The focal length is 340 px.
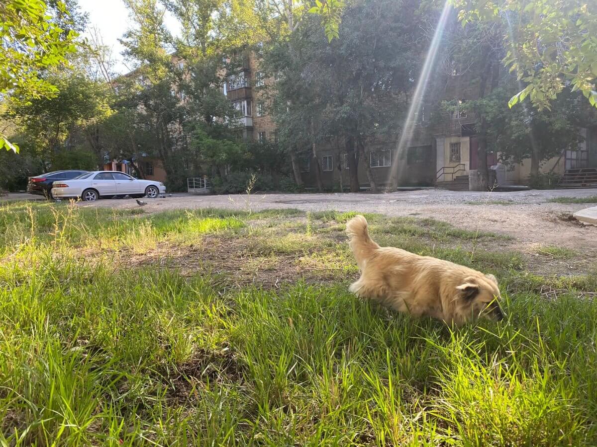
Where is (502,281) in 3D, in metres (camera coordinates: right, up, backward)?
(1.80, -0.51, -2.96)

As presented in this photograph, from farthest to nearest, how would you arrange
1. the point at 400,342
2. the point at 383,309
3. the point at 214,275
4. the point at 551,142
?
1. the point at 551,142
2. the point at 214,275
3. the point at 383,309
4. the point at 400,342

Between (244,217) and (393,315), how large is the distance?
16.9 ft

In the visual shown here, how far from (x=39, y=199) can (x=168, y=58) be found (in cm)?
1778

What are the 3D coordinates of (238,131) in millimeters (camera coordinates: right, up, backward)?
(-5256, 8092, -29422)

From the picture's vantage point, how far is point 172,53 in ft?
96.3

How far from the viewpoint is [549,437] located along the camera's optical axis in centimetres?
115

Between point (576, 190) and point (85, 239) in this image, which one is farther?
point (576, 190)

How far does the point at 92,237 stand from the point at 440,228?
17.1ft

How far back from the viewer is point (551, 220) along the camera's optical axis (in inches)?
264

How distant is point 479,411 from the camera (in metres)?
1.26

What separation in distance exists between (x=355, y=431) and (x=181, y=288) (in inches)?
71.4

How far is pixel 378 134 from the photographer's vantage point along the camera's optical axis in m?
20.0

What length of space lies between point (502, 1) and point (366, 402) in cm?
461

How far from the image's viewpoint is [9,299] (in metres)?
2.14

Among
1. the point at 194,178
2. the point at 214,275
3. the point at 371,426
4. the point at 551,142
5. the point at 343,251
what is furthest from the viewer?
the point at 194,178

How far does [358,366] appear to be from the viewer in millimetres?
1600

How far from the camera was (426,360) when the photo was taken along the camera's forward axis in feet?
5.48

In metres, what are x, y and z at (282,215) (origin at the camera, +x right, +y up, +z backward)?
(-0.37, 0.18, -7.64)

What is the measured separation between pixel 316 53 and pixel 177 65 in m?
16.5

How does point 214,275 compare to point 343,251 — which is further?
point 343,251

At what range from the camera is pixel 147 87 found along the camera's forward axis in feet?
95.1

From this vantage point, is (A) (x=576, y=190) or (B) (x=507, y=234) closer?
(B) (x=507, y=234)
